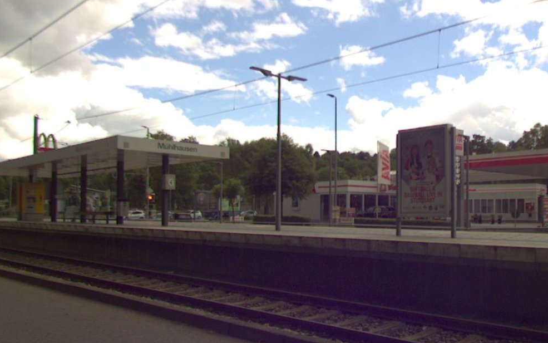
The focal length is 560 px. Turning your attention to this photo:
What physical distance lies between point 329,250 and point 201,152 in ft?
34.8

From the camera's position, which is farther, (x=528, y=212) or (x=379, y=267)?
(x=528, y=212)

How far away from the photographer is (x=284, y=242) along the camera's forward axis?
36.0 feet

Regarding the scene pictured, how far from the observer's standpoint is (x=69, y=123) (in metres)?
39.1

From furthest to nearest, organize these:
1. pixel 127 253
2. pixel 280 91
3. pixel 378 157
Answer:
pixel 378 157, pixel 127 253, pixel 280 91

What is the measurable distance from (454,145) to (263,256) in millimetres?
4857

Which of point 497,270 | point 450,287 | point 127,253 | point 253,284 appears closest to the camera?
point 497,270

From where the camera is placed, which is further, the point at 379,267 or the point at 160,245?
the point at 160,245

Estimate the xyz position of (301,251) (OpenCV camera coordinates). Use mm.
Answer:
(544, 1501, 10728)

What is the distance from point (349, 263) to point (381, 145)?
37.1 meters

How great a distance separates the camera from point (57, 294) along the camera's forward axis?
10194 millimetres

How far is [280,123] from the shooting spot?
50.1 ft

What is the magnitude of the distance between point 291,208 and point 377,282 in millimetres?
53954

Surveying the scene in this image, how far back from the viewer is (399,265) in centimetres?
954

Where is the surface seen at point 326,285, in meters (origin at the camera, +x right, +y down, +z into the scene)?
(1.05, 2.21, 10.97)

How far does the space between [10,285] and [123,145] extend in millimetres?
7281

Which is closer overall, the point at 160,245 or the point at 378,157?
the point at 160,245

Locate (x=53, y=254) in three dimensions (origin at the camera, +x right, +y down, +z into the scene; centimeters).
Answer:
(-827, 309, 2267)

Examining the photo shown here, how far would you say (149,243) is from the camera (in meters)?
16.8

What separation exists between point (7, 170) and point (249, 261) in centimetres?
1869

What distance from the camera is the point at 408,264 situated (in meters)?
9.38

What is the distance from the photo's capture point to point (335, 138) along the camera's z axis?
4116 centimetres

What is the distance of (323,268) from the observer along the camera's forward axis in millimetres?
11075
